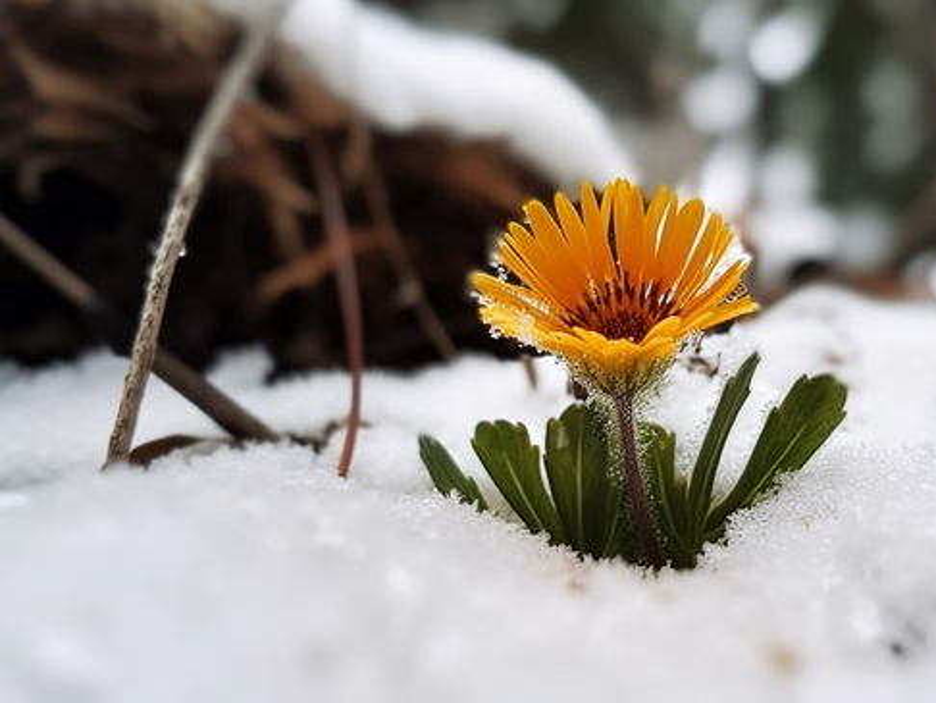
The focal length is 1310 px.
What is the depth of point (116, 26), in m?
0.29
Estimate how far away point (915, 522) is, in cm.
17.3
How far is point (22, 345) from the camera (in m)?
0.28
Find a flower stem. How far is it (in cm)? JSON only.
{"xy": [636, 480], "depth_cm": 18.3}
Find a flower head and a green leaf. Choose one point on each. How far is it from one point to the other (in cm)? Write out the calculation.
Flower head: at (615, 284), depth ≈ 18.8 cm
Green leaf: at (715, 449), depth ≈ 19.2 cm
Offset across the image ≈ 2.8 cm
Depth offset = 19.2 − 18.8 = 0.4 cm
Total distance = √(offset across the image² + depth offset²) = √(2.8² + 0.4²) = 2.8 cm
